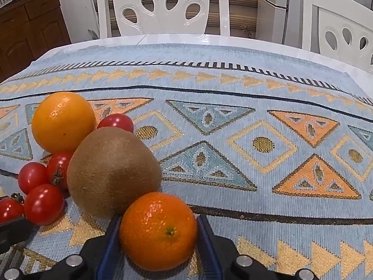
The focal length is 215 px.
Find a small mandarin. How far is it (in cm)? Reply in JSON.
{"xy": [159, 230], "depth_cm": 9.8}
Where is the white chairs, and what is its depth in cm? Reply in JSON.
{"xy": [162, 3], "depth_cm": 45.7}
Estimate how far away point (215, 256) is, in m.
0.083
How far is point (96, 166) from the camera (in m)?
0.115
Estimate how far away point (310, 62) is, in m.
0.278
